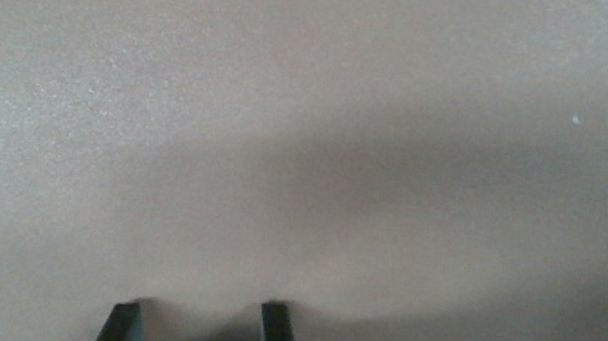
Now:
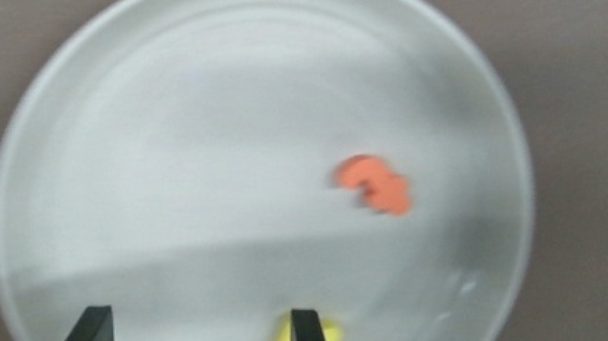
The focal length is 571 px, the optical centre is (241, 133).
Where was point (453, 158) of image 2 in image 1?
out of view
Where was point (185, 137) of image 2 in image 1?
out of view
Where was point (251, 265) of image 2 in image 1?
out of view
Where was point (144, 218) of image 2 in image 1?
out of view
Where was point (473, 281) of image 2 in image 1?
out of view
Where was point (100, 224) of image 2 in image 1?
out of view
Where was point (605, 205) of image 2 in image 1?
out of view
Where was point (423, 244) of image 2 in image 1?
out of view
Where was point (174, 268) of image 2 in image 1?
out of view
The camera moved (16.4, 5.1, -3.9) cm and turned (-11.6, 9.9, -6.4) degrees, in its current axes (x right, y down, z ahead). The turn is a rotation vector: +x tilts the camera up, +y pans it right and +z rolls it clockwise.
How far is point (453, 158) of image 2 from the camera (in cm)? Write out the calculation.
Same point in image 1: out of view, so can't triangulate
Estimated depth ≈ 22.3 cm
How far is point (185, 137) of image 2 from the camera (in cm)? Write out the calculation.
Same point in image 1: out of view, so can't triangulate
Estimated depth ≈ 21.9 cm
